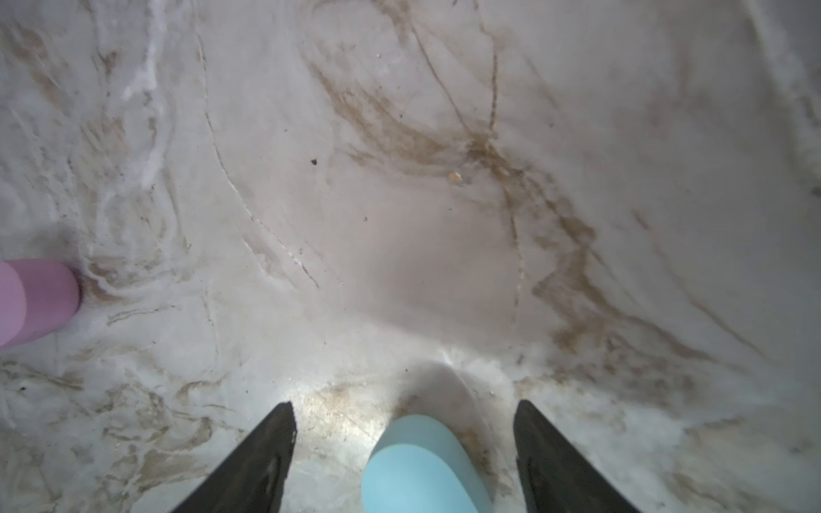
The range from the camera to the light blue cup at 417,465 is 10.1 centimetres.
